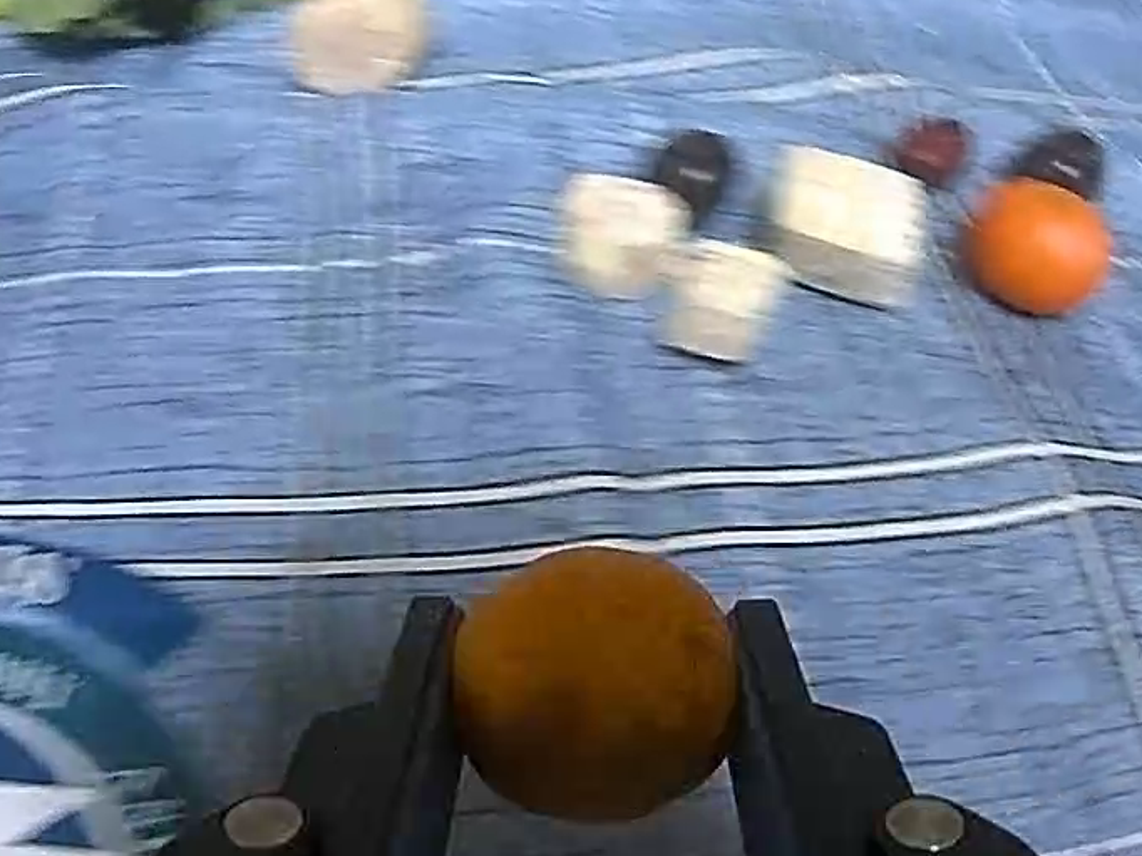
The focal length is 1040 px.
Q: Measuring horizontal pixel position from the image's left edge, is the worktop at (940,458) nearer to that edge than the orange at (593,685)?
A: no
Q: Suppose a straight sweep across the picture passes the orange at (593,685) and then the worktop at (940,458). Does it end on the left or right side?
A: right
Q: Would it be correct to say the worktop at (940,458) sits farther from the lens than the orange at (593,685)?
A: yes
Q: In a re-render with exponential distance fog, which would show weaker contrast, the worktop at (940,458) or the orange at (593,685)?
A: the worktop
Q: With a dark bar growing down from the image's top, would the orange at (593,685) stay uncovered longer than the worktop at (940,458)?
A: yes
